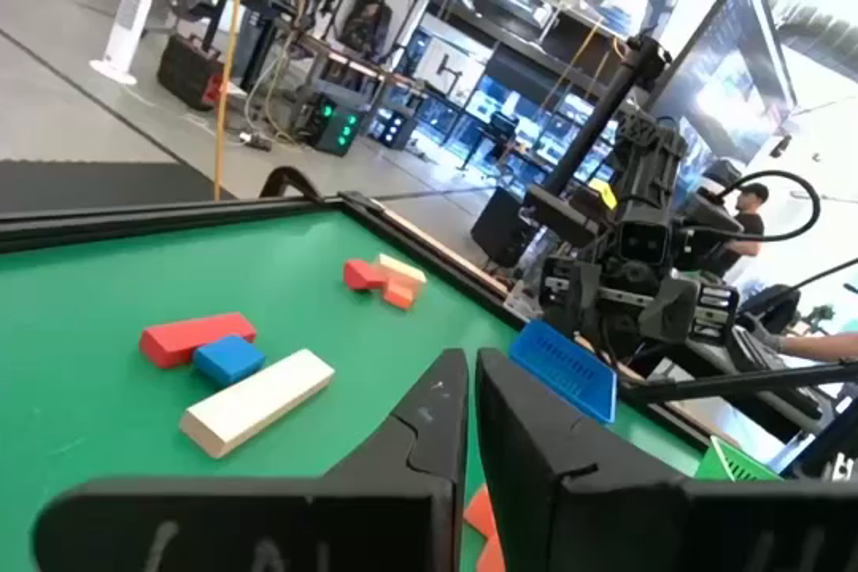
Hey, how would you shift the red block at 169,342 so it ends up where the blue block at 229,358 is? Use the camera's left/right, up/down and forward/back. A rough figure will do.
right: 3cm, down: 1cm, forward: 1cm
Do you think the blue block at 229,358 is narrow enough for the gripper fingers if they open to 9cm?
yes
